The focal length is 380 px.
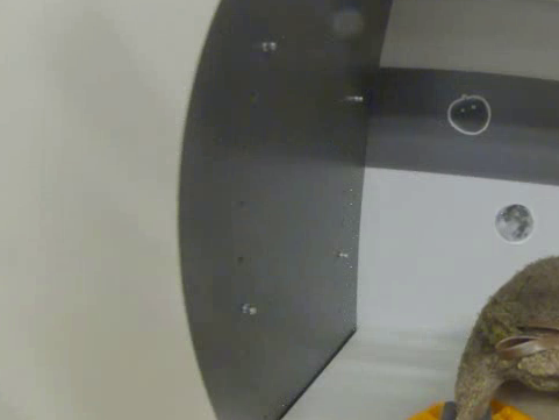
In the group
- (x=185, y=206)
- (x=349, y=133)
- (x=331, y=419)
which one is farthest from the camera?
(x=349, y=133)

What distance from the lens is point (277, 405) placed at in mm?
248

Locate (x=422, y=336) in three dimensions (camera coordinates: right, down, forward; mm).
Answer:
(145, 159, 361)

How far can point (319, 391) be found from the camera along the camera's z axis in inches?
11.61

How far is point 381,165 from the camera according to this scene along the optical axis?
0.37 metres

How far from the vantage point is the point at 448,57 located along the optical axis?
0.33 metres

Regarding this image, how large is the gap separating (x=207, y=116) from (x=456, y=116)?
10.57 inches

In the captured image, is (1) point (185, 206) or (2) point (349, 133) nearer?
(1) point (185, 206)

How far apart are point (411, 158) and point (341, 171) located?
0.282 feet

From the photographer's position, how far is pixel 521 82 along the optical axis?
291 millimetres

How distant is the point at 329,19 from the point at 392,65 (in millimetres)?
146

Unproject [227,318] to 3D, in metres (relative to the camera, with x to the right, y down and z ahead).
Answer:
(-0.033, 0.064, 0.199)

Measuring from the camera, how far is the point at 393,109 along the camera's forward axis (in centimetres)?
36.2

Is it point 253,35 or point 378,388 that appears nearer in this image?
point 253,35

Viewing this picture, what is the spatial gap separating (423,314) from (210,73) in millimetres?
332

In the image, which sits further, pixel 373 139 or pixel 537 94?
pixel 373 139

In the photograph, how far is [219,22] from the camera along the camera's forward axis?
153 millimetres

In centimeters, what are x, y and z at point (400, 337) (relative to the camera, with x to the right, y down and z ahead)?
(12.4, 16.2, 37.5)

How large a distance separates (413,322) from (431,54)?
33.2cm

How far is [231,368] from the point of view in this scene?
0.20m

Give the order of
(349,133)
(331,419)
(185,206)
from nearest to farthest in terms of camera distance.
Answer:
1. (185,206)
2. (331,419)
3. (349,133)

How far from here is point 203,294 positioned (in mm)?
181

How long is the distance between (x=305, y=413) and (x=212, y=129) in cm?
24.2
